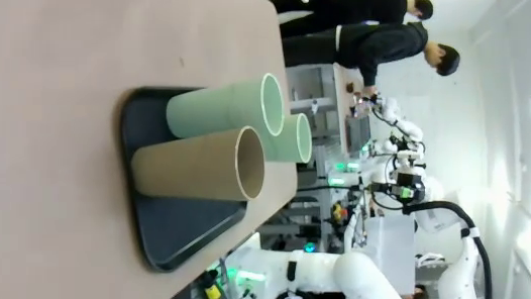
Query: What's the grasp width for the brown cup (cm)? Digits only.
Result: 7.2
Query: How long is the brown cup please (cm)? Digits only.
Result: 16.6
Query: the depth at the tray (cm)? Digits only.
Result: 58.4
